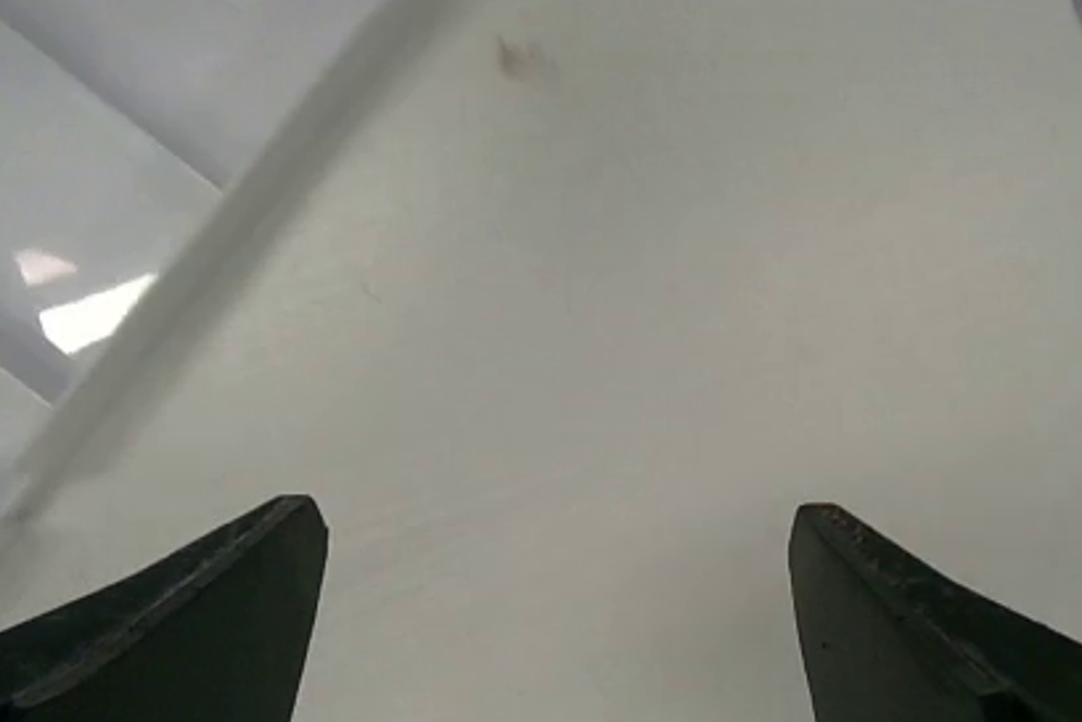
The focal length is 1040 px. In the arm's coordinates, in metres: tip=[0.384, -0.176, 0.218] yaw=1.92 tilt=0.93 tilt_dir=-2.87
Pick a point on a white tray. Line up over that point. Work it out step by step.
White tray: at (287, 152)
Spot straight below the gripper: (516, 480)
Gap right in the picture ≈ -0.073 m
Gap up in the picture ≈ 0.102 m
Picture right, in the arm's axes = (cos(yaw), sin(yaw)) = (cos(1.92), sin(1.92)) = (-0.342, 0.940)
Picture up, in the arm's axes = (-sin(yaw), cos(yaw)) = (-0.940, -0.342)
Move = gap right * picture right + gap up * picture up = -0.073 * (-0.342, 0.940) + 0.102 * (-0.940, -0.342) = (-0.071, -0.104) m
Goal = tip + move = (0.384, -0.176) + (-0.071, -0.104) = (0.313, -0.280) m
Distance to move = sqrt((-0.071)^2 + (-0.104)^2) = 0.126 m
Lined up already (within 0.02 m)? 0.126 >= 0.02, so no
